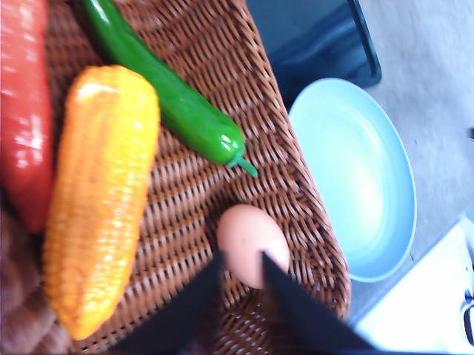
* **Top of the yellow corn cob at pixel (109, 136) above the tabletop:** 4.8 cm.
